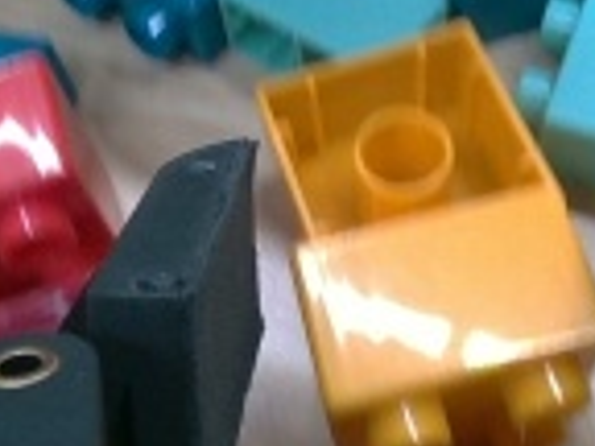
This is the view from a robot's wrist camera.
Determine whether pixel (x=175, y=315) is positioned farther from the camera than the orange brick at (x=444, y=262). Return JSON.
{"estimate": false}

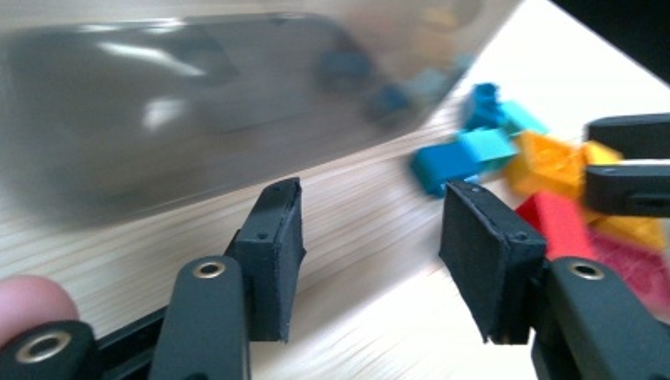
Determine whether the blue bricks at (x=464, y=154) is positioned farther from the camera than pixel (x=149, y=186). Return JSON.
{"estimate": true}

